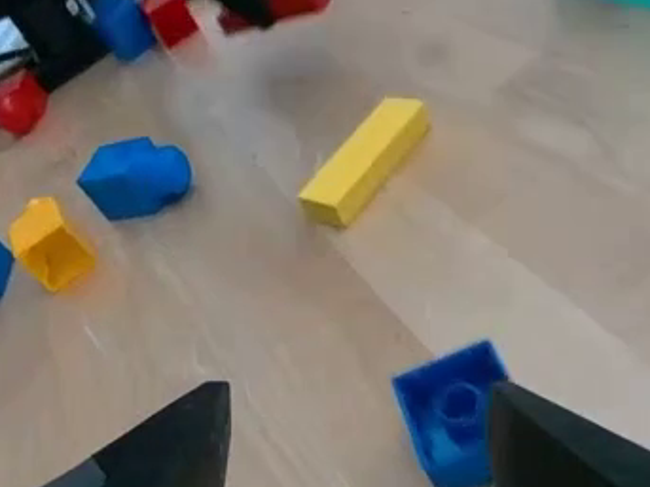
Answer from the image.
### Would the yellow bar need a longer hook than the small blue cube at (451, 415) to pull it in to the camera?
yes

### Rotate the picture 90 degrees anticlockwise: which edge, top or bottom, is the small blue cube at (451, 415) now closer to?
top

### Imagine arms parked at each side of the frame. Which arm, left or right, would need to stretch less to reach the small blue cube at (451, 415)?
right

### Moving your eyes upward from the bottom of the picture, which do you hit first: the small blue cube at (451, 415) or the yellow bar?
the small blue cube

